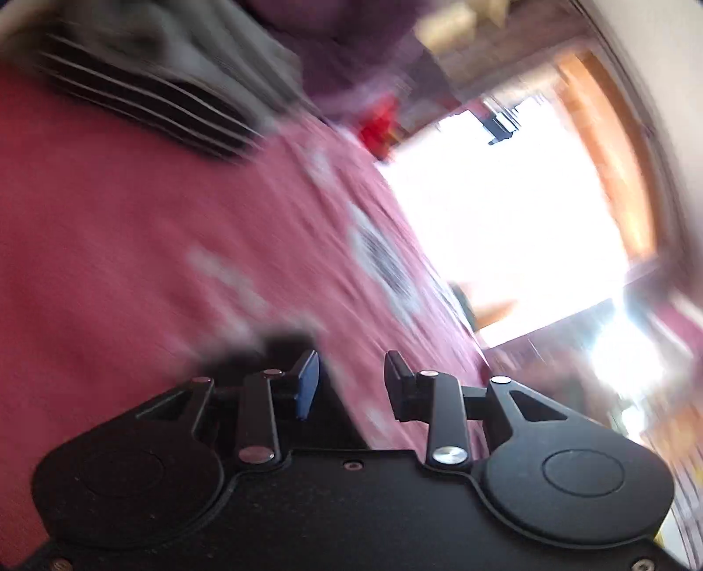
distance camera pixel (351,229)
46.5 centimetres

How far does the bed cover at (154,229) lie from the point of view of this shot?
16.4 centimetres

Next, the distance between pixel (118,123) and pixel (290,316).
19.2 centimetres

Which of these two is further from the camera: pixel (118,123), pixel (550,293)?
Pixel (550,293)

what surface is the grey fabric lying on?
a reddish-pink patterned cloth, likely a bed cover

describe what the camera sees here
A tilted, blurry indoor view past a black two-fingered gripper, showing a reddish-pink patterned cover with folded-looking grey and striped black fabric on it and a very bright window-like opening behind.

